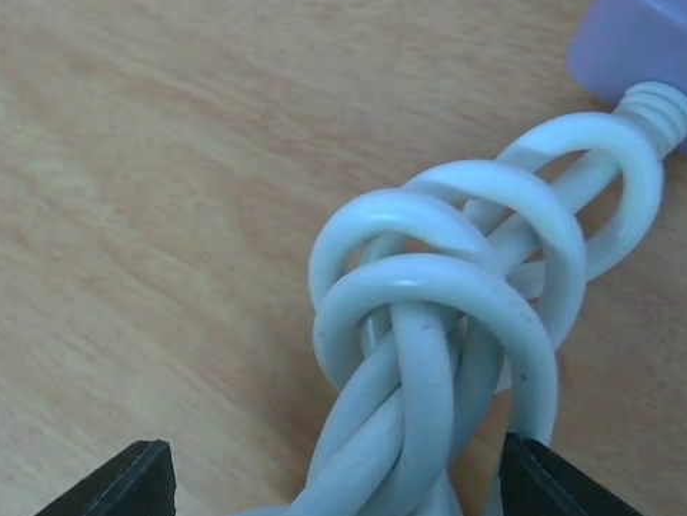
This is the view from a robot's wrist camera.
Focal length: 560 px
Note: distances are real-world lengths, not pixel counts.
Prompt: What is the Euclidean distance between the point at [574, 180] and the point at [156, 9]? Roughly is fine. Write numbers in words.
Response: four inches

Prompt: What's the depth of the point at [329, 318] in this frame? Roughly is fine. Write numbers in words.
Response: three inches

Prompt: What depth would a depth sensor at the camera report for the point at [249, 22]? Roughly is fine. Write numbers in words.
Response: five inches

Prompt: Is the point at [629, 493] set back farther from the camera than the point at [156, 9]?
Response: no

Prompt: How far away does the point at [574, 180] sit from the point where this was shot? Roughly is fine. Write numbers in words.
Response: four inches

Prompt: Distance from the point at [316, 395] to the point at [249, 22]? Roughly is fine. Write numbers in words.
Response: four inches

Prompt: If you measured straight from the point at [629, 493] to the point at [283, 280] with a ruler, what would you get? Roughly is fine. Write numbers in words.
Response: three inches

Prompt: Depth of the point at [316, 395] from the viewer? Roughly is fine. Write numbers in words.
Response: five inches

